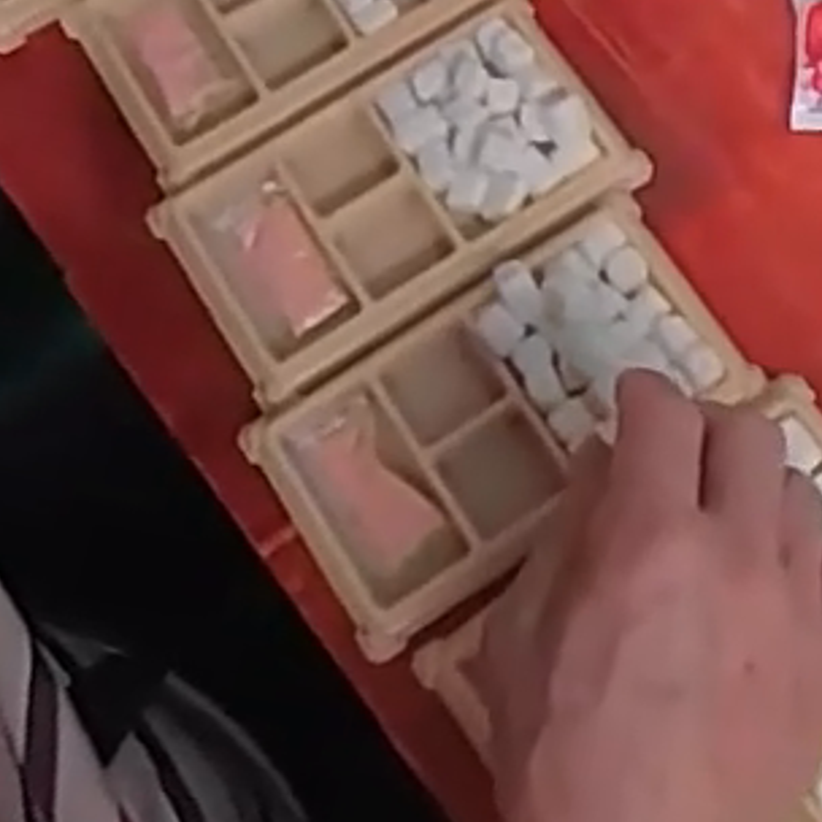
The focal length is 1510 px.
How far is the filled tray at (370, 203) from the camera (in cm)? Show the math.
Opposite edges: (206, 309), (581, 82)
Real size ≈ 13.9 cm
Size in the image = √((581 − 206)² + (309 − 82)²) = 438 px
Depth = focal length × real size ÷ size in the image = 1510 × 13.9 ÷ 438 = 47.9 cm
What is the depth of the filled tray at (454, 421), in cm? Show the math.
Opposite edges: (309, 546), (682, 272)
Real size ≈ 13.7 cm
Size in the image = √((682 − 309)² + (546 − 272)²) = 463 px
Depth = focal length × real size ÷ size in the image = 1510 × 13.7 ÷ 463 = 44.7 cm
